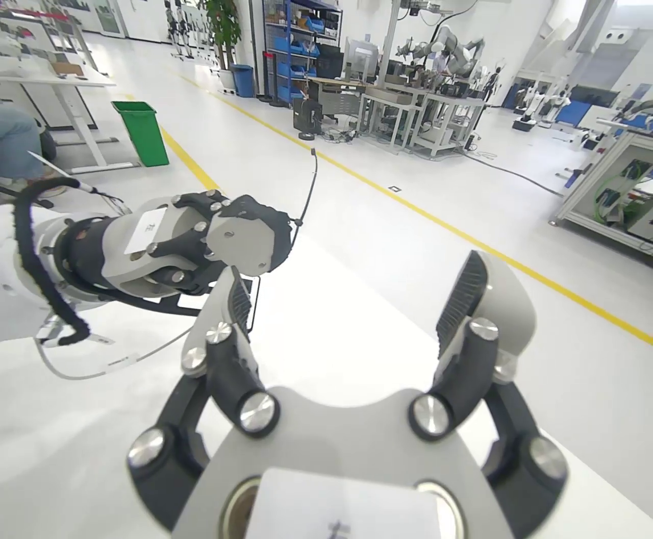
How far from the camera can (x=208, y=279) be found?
15.7 cm

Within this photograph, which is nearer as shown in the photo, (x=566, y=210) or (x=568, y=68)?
(x=566, y=210)

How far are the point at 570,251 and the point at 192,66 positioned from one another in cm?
747.4

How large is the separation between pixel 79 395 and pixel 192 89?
5.79m

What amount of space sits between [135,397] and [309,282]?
0.33 m

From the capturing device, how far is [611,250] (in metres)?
2.26

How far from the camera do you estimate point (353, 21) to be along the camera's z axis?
4.43 metres

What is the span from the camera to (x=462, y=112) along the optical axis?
152.70 inches

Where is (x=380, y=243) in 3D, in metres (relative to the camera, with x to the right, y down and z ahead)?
(0.274, -0.066, 1.828)

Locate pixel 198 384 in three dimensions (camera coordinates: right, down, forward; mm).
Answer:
(-47, 42, 72)

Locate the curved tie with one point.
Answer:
[311,190]

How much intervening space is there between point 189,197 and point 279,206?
1909mm

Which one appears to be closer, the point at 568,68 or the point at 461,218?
the point at 461,218

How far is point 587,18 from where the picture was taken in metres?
4.11

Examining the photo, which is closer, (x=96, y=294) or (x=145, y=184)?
(x=96, y=294)

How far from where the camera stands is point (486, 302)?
76mm

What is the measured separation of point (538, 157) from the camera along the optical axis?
4296 mm

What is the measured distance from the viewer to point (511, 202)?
2.77 metres
